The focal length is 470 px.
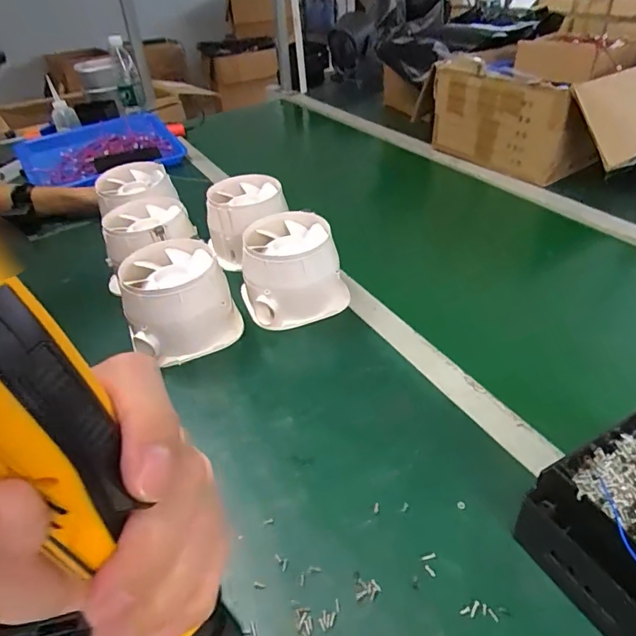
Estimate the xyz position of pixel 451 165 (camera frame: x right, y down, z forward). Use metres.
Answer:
(0.287, -0.330, 1.017)

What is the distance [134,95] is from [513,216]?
122.1cm

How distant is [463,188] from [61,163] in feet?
3.256

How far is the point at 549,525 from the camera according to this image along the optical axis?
343 mm

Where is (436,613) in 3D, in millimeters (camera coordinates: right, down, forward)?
(85, 213, 342)

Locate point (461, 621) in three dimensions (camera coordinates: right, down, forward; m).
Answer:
(0.102, 0.215, 0.336)

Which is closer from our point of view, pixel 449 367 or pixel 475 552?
pixel 475 552

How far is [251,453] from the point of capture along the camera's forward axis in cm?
47.1

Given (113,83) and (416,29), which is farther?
(113,83)

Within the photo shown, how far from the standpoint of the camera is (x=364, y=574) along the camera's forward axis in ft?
1.201

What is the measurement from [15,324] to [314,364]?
1.482 ft

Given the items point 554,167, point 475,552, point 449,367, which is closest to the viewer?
point 475,552

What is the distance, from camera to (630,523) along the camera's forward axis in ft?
1.039

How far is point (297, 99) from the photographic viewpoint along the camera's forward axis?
1.609m

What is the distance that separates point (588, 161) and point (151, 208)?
2.502 ft

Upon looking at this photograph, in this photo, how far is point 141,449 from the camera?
0.433ft

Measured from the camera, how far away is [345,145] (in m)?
1.360

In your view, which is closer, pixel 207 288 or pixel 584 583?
pixel 584 583

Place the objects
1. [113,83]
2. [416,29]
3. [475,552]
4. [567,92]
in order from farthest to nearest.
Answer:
[113,83], [416,29], [567,92], [475,552]

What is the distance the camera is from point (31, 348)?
116 millimetres

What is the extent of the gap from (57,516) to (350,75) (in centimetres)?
182.7

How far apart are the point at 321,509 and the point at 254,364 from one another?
0.675 feet

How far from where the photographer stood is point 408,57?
117.8 centimetres
